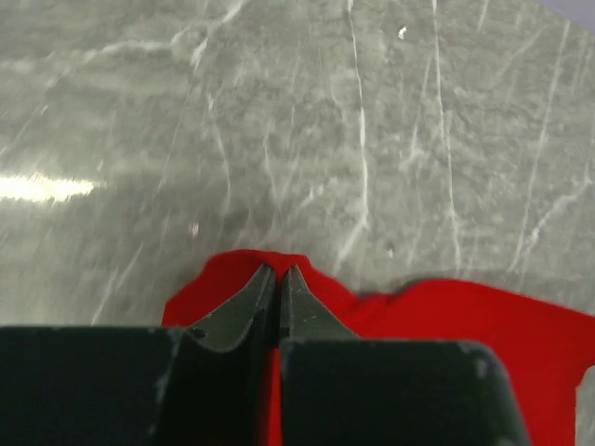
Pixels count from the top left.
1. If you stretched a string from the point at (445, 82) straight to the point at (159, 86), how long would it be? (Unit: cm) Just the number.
27.0
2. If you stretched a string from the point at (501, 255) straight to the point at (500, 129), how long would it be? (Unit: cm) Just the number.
14.0
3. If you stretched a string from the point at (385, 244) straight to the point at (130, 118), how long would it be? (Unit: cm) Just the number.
22.7
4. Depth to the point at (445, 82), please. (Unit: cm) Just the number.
35.5
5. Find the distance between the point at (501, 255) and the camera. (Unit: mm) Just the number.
410
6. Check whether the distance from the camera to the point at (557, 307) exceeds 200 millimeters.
Yes
